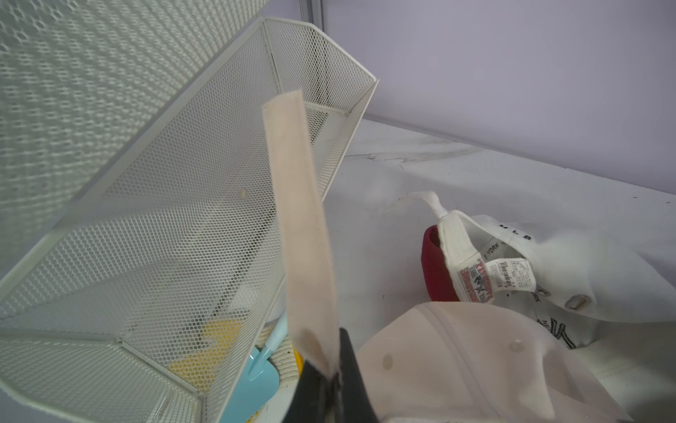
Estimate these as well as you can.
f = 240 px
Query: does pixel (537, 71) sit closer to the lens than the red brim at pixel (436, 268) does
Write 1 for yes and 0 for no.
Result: 0
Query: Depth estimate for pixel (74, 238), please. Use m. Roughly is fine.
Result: 0.16 m
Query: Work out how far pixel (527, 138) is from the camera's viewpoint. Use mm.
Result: 425 mm
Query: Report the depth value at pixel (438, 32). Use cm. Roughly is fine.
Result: 35 cm
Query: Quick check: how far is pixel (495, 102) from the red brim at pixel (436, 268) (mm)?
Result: 323 mm
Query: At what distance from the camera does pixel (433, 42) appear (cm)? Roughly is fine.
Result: 37 cm
